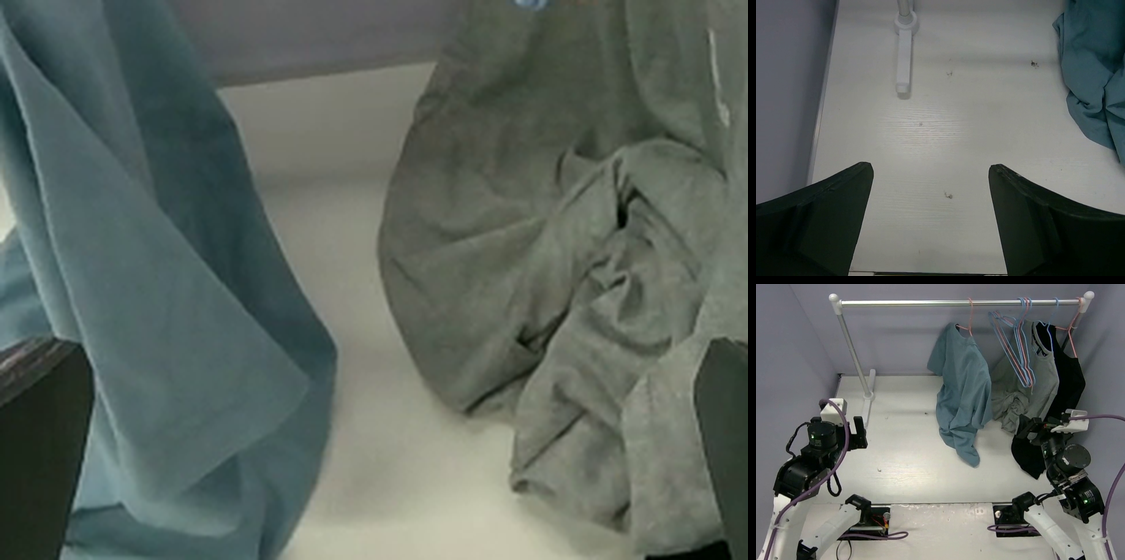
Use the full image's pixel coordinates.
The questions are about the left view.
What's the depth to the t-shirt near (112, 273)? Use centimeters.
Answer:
Around 34.4 centimeters
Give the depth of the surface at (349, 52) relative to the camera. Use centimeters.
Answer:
Around 80.9 centimeters
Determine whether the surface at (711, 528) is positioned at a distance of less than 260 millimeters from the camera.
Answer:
Nope
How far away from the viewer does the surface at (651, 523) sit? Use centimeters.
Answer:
Around 47.3 centimeters
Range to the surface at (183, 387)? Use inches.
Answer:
Around 14.9 inches
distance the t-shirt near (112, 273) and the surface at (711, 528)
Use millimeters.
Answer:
Around 277 millimeters
